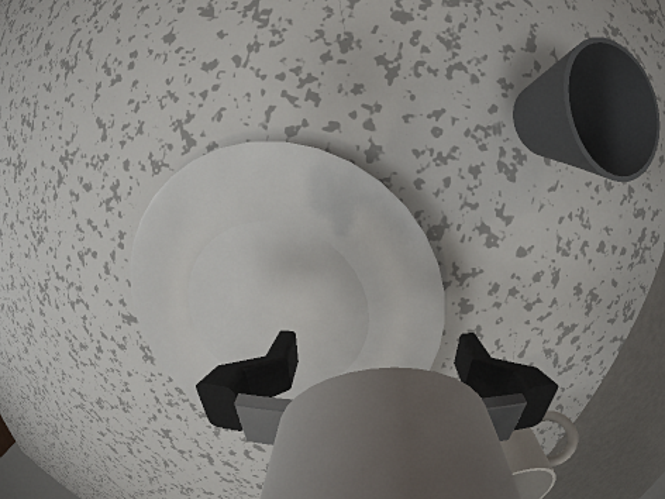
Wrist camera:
Measure point <300, 295> to the plate at <283, 267>, straight line. No need to be exact.

2 cm

What is the distance between the cup at <598, 110> and point <362, 220>, measured point to point? No need to be exact.

18 cm

Find the distance between the cup at <598, 110> and the camera. No need to be exact.

14 cm

